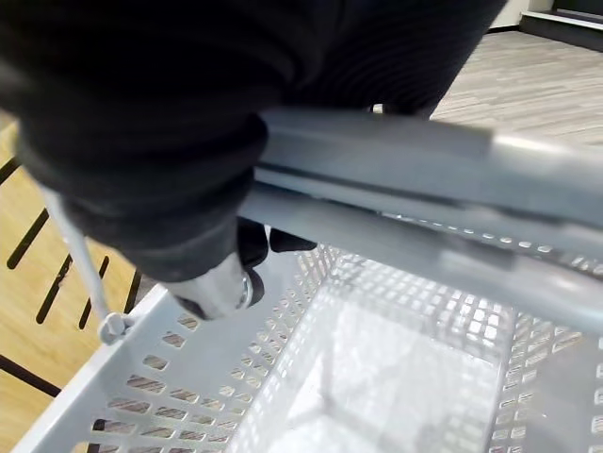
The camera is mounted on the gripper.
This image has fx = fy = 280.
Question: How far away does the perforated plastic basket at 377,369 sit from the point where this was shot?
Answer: ~290 mm

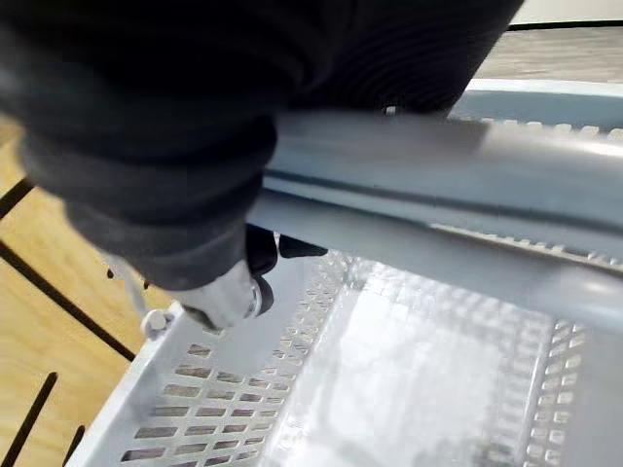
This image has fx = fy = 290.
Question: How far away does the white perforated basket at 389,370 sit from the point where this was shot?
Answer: ~298 mm

